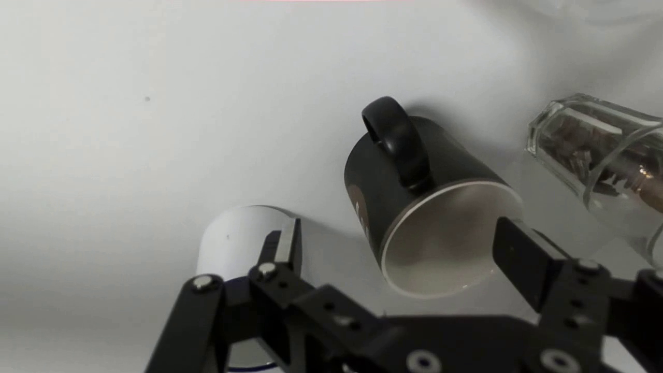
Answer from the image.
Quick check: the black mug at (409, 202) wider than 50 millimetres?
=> yep
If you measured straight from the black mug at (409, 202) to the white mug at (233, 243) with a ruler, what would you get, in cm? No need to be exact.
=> Around 12 centimetres.
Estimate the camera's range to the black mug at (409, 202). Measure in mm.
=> Approximately 193 millimetres.
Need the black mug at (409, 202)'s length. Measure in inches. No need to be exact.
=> Looks like 5 inches.
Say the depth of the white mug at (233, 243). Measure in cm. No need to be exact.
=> Roughly 25 centimetres from the viewpoint.
